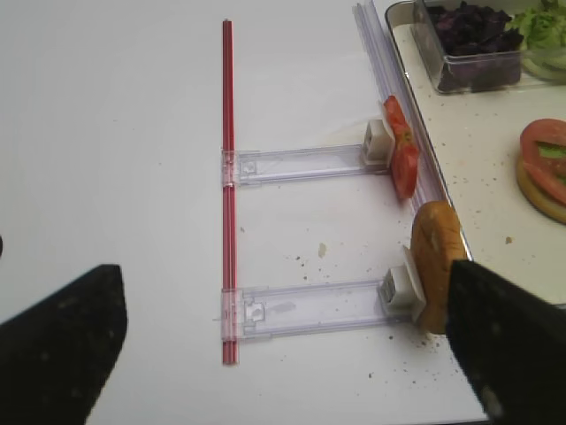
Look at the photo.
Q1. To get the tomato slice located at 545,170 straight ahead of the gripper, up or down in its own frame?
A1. down

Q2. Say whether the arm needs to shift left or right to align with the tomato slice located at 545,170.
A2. right

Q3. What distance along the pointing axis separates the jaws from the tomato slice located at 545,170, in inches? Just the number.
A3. 9.6

